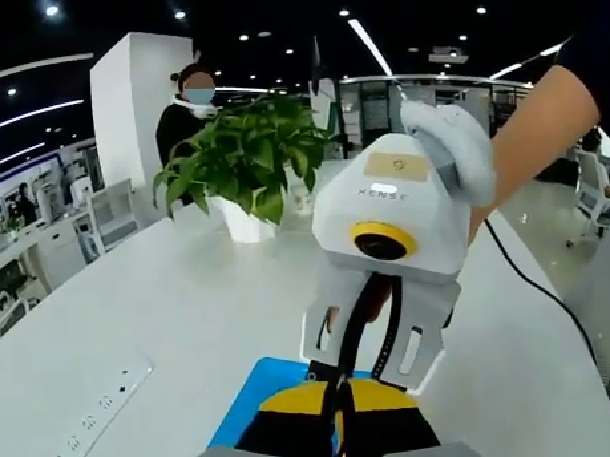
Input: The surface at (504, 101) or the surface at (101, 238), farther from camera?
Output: The surface at (504, 101) is the farther one.
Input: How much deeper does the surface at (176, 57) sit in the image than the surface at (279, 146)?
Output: The gap is 229 centimetres.
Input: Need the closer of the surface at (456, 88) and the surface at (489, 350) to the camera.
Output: The surface at (489, 350) is nearer the lens.
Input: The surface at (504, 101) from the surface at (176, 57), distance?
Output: About 599 centimetres, straight-line.
